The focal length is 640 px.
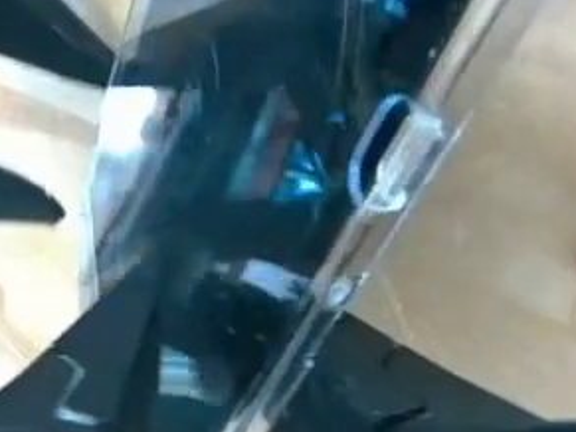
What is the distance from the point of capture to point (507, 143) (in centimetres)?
12.2

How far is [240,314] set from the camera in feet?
0.33

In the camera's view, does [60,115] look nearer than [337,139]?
No

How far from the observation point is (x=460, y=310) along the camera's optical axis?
0.13 m

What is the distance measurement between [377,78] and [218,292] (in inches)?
1.57

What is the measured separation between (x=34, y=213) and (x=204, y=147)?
0.08 m

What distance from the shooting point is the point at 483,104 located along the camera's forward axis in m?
0.12

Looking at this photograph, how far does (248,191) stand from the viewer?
102mm

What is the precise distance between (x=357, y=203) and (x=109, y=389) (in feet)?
0.15

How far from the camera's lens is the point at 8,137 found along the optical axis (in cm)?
25.0

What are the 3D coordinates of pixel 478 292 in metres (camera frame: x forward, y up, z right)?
(0.131, -0.014, 0.034)

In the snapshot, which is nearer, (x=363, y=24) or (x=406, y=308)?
(x=363, y=24)

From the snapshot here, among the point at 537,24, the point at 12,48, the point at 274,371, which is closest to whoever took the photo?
the point at 274,371

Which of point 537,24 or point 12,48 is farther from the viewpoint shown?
point 12,48

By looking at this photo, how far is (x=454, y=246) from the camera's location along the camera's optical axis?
0.432ft

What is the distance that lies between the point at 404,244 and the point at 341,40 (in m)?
0.06

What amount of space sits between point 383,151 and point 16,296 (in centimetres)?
22.4

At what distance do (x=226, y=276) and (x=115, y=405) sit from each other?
44 mm

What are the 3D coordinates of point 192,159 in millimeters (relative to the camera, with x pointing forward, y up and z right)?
(108, 10, -16)

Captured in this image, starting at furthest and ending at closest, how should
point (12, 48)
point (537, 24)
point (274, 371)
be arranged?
point (12, 48) → point (537, 24) → point (274, 371)

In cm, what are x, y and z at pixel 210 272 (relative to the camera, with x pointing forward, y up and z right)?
(10.4, -0.9, -1.3)

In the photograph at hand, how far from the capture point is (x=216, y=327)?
4.01 inches

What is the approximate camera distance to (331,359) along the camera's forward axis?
7.5 cm
